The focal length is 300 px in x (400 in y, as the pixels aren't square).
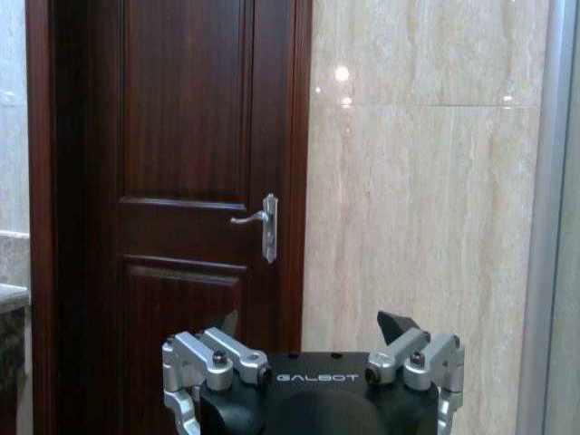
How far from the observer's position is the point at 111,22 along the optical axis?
36.52 inches

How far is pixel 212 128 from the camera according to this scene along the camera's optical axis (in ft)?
2.88

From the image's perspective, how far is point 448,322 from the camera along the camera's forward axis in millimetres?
696

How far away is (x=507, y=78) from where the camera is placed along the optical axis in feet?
2.14

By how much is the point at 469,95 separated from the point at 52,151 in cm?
112.3

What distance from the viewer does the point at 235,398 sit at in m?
0.12

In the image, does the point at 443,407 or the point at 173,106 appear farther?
the point at 173,106

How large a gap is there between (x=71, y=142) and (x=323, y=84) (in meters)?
0.78

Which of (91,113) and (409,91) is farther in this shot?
(91,113)

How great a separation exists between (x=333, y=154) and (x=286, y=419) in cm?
64.3

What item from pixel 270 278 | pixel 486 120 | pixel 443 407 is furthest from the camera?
pixel 270 278

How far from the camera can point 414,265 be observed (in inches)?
27.66

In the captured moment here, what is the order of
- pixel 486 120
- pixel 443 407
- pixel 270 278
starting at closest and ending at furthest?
1. pixel 443 407
2. pixel 486 120
3. pixel 270 278

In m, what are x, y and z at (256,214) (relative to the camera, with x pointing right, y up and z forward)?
(-0.103, 0.014, 0.819)

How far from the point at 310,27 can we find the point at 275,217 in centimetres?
38.0

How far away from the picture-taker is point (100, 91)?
942 mm

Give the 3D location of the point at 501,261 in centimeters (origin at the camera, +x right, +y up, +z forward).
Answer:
(47.8, -7.0, 67.3)

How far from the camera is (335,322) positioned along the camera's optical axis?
738 millimetres

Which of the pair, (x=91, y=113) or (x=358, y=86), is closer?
(x=358, y=86)

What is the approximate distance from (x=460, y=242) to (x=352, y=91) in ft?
1.21

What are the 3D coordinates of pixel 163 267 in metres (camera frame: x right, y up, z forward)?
(-0.411, -0.111, 0.924)

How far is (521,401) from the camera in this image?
662 mm

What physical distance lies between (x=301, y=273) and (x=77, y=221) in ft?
2.44
